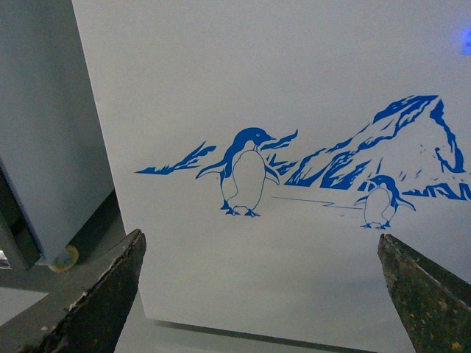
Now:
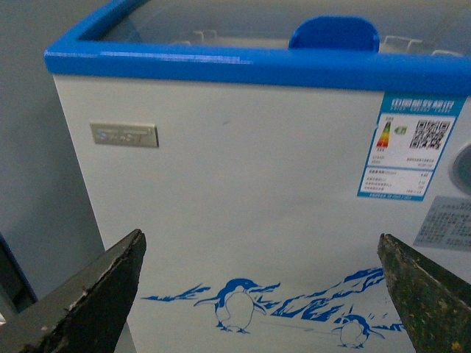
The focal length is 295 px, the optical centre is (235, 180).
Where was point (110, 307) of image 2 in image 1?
on the gripper
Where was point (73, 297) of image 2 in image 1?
on the gripper
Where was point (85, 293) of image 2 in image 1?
on the gripper
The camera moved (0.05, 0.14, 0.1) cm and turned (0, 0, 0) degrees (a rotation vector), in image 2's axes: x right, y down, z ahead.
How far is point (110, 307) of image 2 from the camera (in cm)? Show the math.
In image 1: it moves with the camera, so can't triangulate
Estimated depth: about 7.8 cm
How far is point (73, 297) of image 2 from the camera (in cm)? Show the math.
In image 1: it moves with the camera, so can't triangulate
Estimated depth: about 6.7 cm
